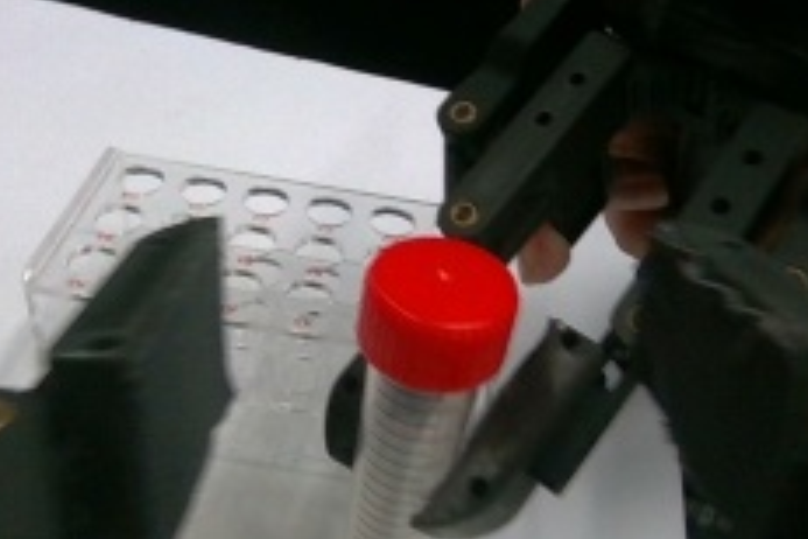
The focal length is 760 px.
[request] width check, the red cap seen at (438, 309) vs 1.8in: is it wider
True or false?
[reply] false
